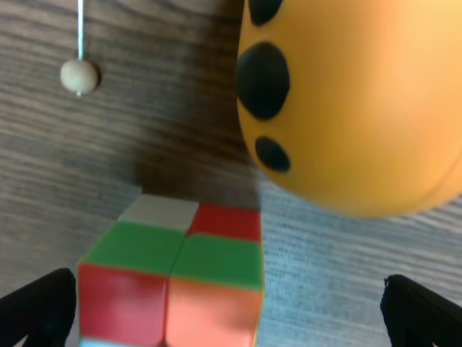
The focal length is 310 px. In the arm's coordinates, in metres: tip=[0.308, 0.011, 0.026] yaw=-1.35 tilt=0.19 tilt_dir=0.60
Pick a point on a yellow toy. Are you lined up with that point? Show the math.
Yellow toy: at (386, 85)
Where the gripper would land: (229, 285)
Offset right in the picture ≈ 0.028 m
Offset up in the picture ≈ 0.059 m
Picture right, in the arm's axes = (cos(yaw), sin(yaw)) = (cos(-1.35), sin(-1.35)) = (0.219, -0.976)
Picture up, in the arm's axes = (-sin(yaw), cos(yaw)) = (0.976, 0.219)
Move = offset right × picture right + offset up × picture up = 0.028 × (0.219, -0.976) + 0.059 × (0.976, 0.219) = (0.064, -0.014) m
Target = tip + move = (0.308, 0.011) + (0.064, -0.014) = (0.372, -0.003) m
Distance to move = √(0.064² + (-0.014)²) = 0.066 m
Lined up (within 0.02 m)? 0.066 ≥ 0.02, so no
